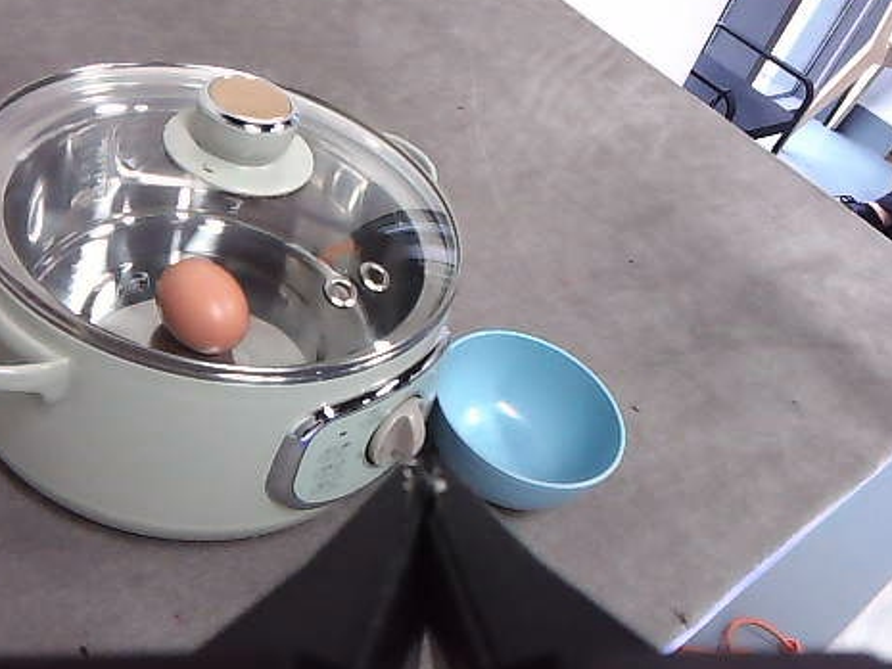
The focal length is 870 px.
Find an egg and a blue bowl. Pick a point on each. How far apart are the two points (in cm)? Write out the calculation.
Egg: pixel (202, 299), depth ≈ 44.8 cm
Blue bowl: pixel (526, 424), depth ≈ 55.0 cm
Difference in the image plane ≈ 19.5 cm
Depth difference = 55.0 - 44.8 = 10.2 cm
Total distance = sqrt(difference in the image plane^2 + depth difference^2) = sqrt(19.5^2 + 10.2^2) = 22.0 cm
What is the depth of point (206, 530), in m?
0.41
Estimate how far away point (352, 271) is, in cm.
50.3
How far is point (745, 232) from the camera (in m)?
0.85
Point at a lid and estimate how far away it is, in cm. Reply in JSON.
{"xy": [112, 173], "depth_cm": 47.2}
